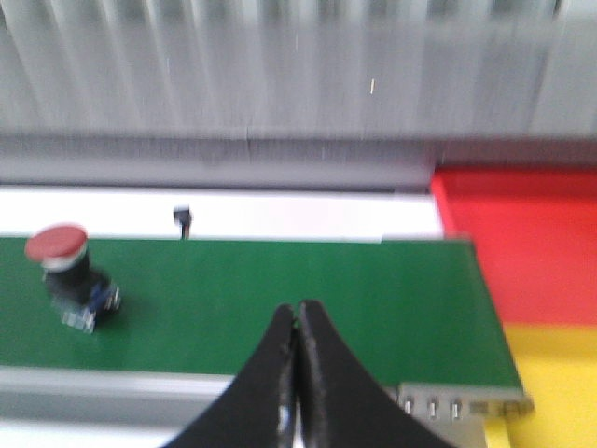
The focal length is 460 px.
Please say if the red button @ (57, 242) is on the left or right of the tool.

Left

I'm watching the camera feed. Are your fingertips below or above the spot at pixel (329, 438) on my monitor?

Above

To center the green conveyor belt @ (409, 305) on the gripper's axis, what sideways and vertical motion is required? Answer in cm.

Right 8.0 cm, down 11.3 cm

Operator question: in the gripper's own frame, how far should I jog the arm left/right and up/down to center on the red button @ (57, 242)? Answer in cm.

Left 16.5 cm, down 5.7 cm

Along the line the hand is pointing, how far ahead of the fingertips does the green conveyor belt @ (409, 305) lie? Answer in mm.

About 198 mm

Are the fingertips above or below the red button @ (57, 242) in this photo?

Below

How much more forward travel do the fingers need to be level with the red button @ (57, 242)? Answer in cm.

About 18.7 cm

